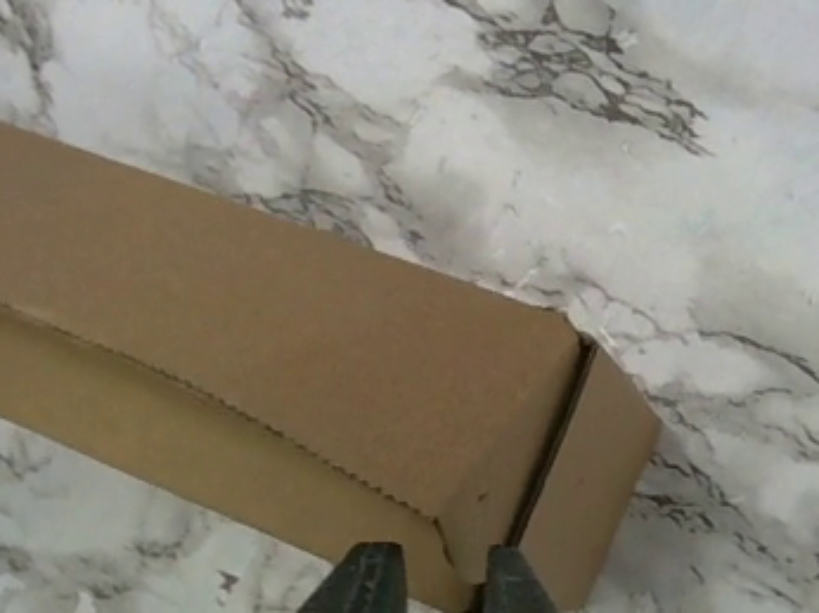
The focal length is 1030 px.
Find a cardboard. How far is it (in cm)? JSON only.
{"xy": [337, 394], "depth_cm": 15.1}
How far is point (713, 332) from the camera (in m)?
0.252
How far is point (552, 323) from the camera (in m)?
0.168
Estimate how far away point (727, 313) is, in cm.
25.2
